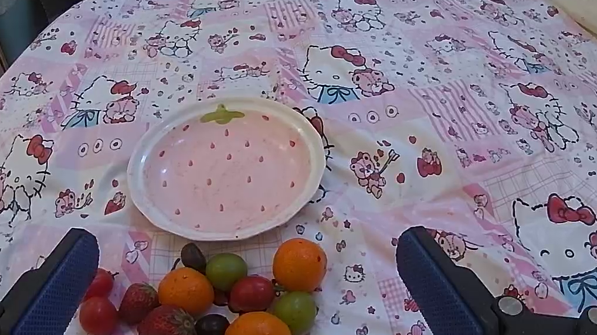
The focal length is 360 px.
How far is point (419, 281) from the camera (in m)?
0.09
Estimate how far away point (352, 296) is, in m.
0.25
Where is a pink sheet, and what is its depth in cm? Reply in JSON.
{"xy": [466, 112], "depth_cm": 36.2}
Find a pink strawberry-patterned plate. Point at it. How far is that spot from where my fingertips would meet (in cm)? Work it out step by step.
Where the fingertips would meet: pixel (251, 227), depth ≈ 12.9 cm
Pink strawberry-patterned plate: pixel (228, 167), depth ≈ 38.4 cm
Forward = object depth − fingertip depth = 38.4 − 12.9 = 25.5 cm
Right of the fingertips ≈ -2.2 cm
Down from the fingertips ≈ 0.6 cm
Distance = √(forward² + right² + down²) = √(25.5² + (-2.2)² + 0.6²) = 25.6 cm
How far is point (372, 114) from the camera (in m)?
0.39
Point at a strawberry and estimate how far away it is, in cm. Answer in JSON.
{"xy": [166, 328], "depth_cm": 21.2}
